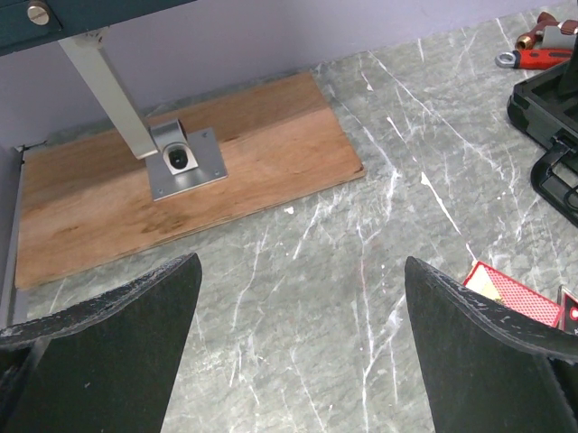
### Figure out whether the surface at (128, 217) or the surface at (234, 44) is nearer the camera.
surface at (128, 217)

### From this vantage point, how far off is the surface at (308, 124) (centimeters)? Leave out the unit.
55.5

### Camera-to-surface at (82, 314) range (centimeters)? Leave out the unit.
9.0

